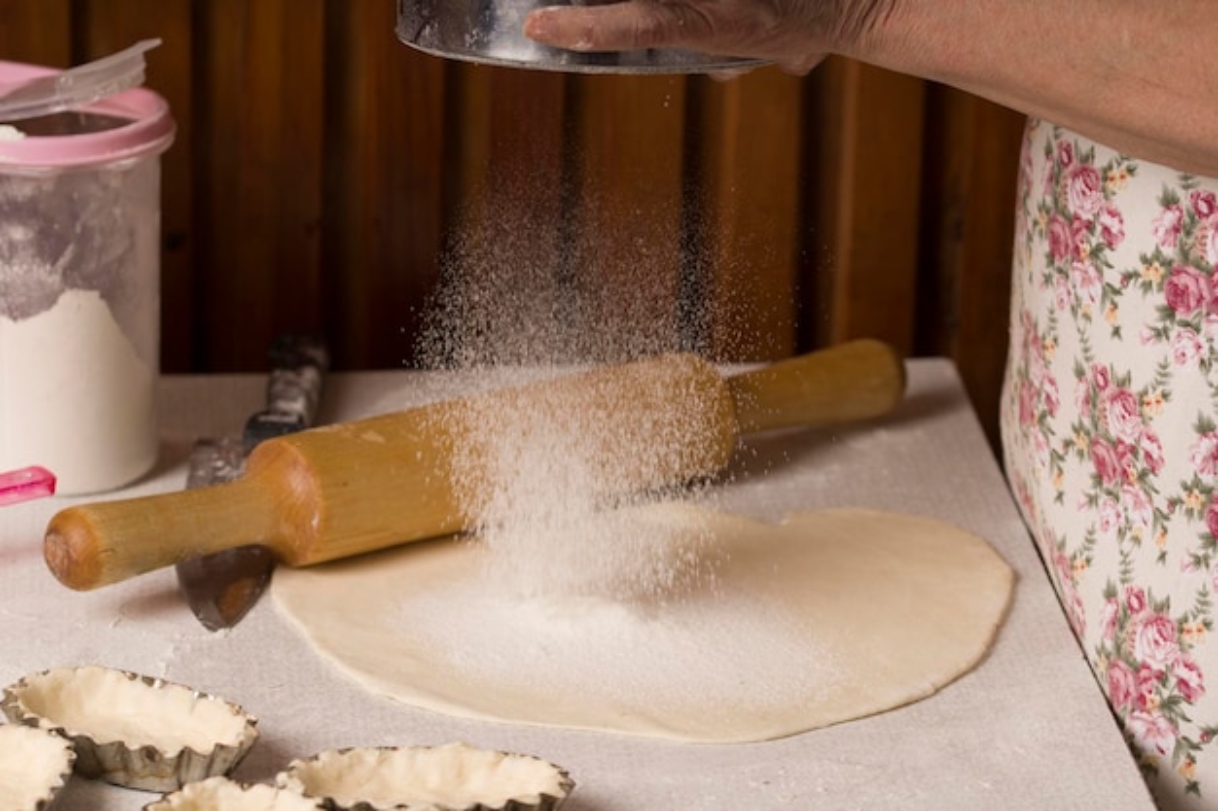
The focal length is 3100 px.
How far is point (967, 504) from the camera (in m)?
1.477
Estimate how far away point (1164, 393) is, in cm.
125.7
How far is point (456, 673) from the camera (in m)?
1.278
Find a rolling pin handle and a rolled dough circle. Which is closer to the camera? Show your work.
Rolling pin handle: pixel (820, 387), depth ≈ 153.0 cm
Rolled dough circle: pixel (681, 650), depth ≈ 130.6 cm
Comparison: 130.6 < 153.0
Closer to the camera: rolled dough circle
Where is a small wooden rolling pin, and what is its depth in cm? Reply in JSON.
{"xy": [448, 452], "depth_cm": 138.7}
